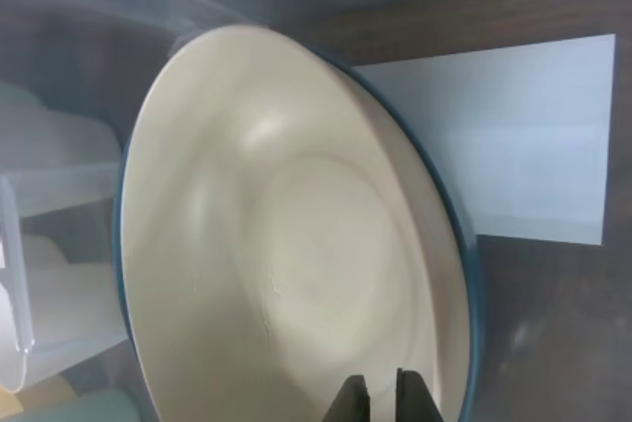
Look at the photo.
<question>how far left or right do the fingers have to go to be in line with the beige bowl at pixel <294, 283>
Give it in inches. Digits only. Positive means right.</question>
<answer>-1.6</answer>
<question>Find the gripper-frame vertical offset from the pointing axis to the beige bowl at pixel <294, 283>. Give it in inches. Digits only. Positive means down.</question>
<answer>2.3</answer>
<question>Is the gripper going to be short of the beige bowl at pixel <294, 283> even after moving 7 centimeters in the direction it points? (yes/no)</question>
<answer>Yes</answer>
